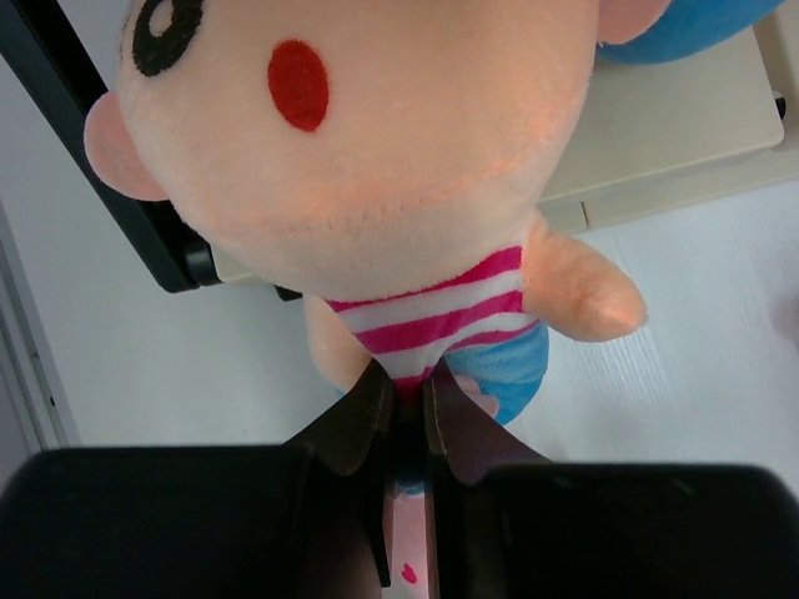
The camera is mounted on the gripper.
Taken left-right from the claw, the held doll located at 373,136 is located 0.6 cm to the left.
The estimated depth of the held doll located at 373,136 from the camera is 7.7 cm.
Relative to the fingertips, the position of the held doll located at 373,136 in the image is higher.
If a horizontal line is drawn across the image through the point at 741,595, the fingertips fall above it.
